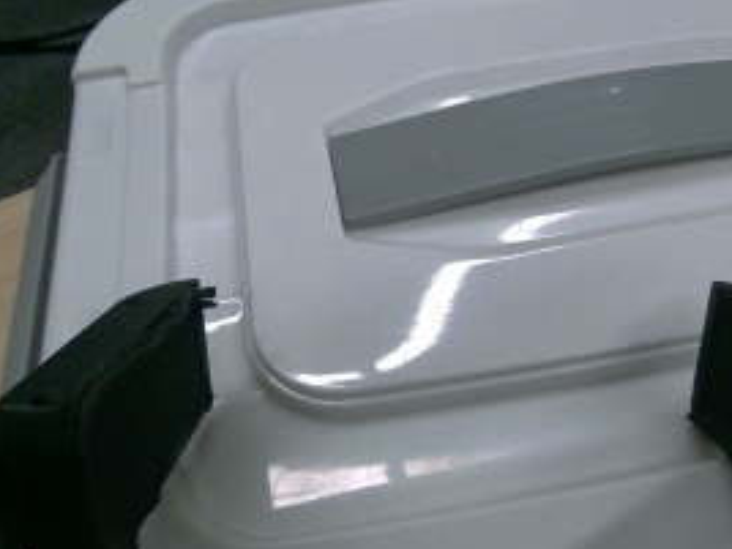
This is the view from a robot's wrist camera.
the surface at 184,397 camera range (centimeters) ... 8.6
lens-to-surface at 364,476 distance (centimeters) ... 9.6
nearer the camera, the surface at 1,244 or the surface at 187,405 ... surface at 187,405
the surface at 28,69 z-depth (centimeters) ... 134.0
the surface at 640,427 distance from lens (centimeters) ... 9.6
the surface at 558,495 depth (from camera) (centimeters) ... 9.0
